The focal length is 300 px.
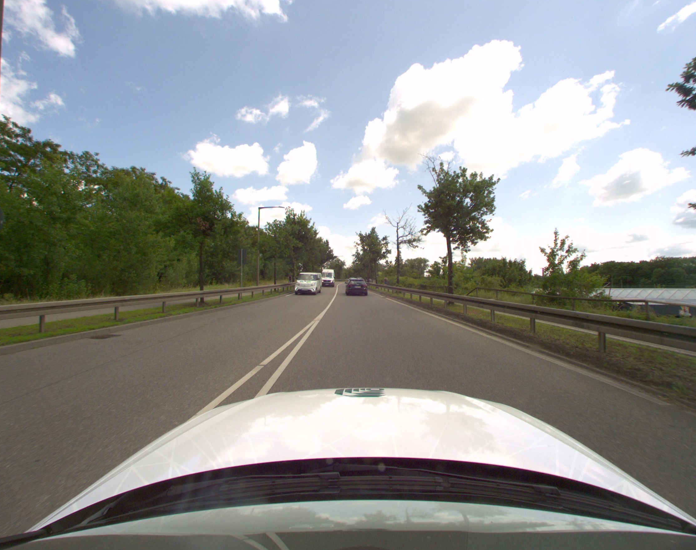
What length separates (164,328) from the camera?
920 centimetres

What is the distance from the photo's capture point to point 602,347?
5.54 m

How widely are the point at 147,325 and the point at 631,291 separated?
1498 inches

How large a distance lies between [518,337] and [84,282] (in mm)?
18723

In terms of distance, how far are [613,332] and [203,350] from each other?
7.62 metres

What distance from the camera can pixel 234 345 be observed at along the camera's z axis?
6.84m

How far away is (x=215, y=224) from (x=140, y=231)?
17.8 ft

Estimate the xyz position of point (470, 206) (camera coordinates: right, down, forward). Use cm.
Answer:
(557, -308, 1352)

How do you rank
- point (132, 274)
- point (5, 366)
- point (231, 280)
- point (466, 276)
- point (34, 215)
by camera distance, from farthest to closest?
point (231, 280)
point (466, 276)
point (132, 274)
point (34, 215)
point (5, 366)

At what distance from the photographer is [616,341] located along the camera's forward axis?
651 centimetres

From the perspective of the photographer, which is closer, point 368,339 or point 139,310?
point 368,339

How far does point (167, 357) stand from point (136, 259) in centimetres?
1425

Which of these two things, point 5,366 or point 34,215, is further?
point 34,215

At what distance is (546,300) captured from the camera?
13099mm

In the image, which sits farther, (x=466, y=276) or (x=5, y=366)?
(x=466, y=276)

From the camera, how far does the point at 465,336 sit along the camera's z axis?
7645 mm

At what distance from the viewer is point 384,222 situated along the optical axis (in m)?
26.8

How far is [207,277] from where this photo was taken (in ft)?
101

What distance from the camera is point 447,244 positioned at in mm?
14768

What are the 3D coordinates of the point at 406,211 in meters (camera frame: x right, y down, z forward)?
(5.21, -5.55, 26.41)

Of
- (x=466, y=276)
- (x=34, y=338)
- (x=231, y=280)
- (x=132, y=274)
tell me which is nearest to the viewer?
(x=34, y=338)

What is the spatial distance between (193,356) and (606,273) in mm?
15791

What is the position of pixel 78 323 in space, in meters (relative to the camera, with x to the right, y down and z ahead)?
(-8.00, 1.41, 9.23)
